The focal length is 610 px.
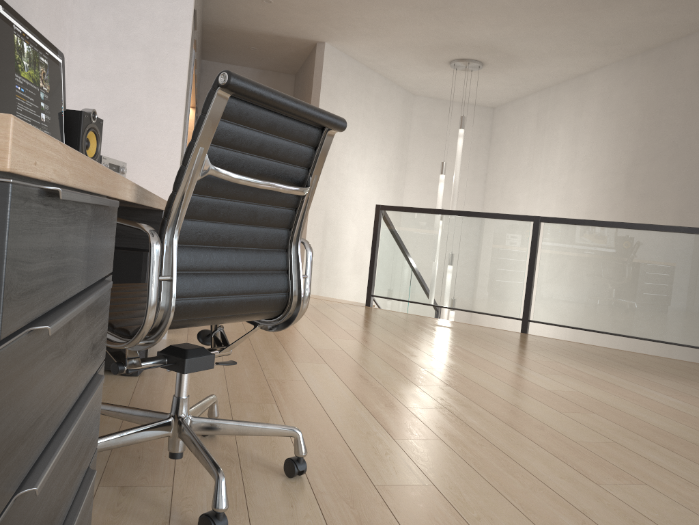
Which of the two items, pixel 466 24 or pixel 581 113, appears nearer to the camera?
pixel 466 24

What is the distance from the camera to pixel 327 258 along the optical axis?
6.98 metres

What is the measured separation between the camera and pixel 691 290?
14.9ft

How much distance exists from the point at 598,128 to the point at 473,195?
2564mm

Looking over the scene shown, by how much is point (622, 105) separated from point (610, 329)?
8.13ft

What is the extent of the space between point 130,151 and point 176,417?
6.96ft

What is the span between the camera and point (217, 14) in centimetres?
596

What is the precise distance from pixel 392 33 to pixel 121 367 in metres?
5.30

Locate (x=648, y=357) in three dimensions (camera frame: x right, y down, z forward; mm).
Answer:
(2229, 709, 4507)

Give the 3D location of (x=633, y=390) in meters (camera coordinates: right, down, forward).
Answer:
(1.55, 0.70, 3.29)

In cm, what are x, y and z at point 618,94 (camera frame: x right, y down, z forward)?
(270, -168, 608)

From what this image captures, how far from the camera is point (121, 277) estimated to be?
2507mm

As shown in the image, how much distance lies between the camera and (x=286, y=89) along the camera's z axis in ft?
26.2

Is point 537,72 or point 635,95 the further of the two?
point 537,72

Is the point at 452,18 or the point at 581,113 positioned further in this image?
the point at 581,113

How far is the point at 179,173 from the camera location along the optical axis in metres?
1.26

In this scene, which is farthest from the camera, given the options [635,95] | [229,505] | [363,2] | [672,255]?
[635,95]

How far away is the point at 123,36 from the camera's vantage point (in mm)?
3233

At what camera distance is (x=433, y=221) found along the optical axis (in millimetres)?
5621

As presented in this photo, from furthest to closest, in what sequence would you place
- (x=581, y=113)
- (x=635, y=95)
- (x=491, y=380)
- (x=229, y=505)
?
(x=581, y=113) → (x=635, y=95) → (x=491, y=380) → (x=229, y=505)

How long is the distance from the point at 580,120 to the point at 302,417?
5619 mm

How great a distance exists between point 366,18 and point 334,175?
1.84 metres

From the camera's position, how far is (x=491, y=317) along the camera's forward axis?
27.0 feet
